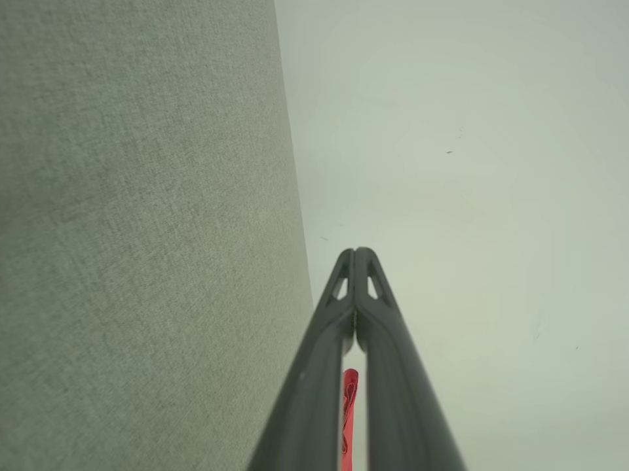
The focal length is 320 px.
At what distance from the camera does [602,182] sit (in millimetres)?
438

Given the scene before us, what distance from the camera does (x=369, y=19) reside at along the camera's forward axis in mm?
445

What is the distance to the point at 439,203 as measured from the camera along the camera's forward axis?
522 mm

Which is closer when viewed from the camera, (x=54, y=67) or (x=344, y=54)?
(x=54, y=67)

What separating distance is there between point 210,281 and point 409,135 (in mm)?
376

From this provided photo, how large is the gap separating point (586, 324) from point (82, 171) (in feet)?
2.424

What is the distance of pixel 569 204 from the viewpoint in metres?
0.459

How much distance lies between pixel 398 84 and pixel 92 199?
1.422 feet

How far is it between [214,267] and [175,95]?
125mm

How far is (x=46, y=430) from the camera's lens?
13.8cm

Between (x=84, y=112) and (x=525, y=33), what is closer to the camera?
(x=84, y=112)

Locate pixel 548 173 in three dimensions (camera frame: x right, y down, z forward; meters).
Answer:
(0.361, -0.098, 0.452)

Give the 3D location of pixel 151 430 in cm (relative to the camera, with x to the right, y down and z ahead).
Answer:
(-9.8, 11.8, 19.3)

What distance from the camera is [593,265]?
485 millimetres

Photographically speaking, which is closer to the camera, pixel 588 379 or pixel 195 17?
pixel 195 17

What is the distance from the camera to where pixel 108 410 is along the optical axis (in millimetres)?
168

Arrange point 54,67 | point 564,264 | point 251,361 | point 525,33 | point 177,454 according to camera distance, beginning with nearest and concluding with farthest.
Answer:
point 54,67 → point 177,454 → point 251,361 → point 525,33 → point 564,264

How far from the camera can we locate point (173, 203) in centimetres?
21.7

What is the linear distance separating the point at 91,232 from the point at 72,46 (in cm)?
8.5

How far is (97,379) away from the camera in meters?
0.163

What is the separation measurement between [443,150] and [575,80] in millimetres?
201

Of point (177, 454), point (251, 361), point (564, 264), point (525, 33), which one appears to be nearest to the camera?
point (177, 454)

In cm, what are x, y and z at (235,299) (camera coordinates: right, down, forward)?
(-7.0, 5.7, 29.2)
